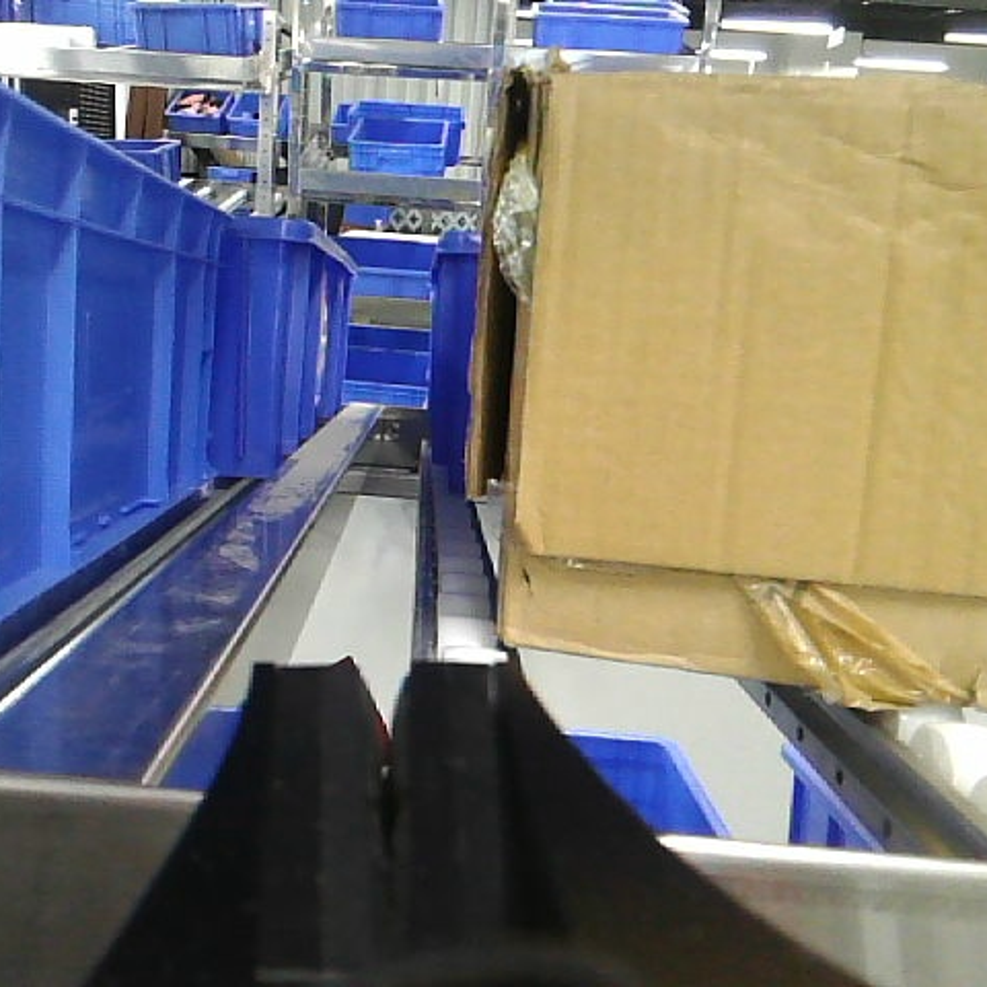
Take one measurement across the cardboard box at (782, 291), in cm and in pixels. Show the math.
True size ~ 19.1 cm
Edge pixels: (768, 679), (791, 77)
Size in the image = sqrt((791 - 768)**2 + (679 - 77)**2) = 602 px
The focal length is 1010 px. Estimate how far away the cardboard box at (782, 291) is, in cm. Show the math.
Distance = focal length * true size / size in the image = 1010 * 19.1 / 602 = 32.0 cm
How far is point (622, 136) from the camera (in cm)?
31.8
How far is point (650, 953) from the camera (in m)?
0.07
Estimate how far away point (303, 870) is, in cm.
7.7
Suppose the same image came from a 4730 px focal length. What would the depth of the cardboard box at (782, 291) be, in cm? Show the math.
Distance = focal length * true size / size in the image = 4730 * 19.1 / 602 = 150.1 cm
